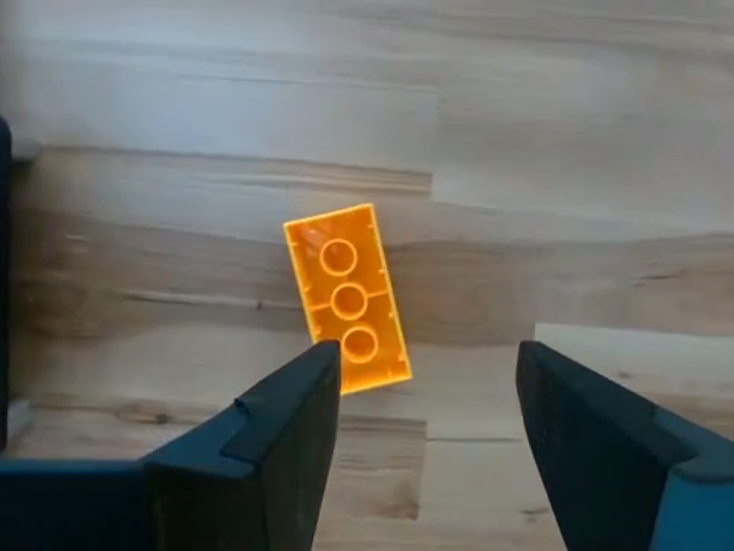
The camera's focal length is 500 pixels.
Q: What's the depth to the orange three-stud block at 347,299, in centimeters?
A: 17.2 cm
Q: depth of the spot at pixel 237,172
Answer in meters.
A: 0.194 m
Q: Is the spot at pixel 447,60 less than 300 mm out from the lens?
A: yes
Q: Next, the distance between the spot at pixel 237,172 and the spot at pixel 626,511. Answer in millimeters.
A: 171 mm
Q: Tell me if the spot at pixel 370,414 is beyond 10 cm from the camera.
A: yes
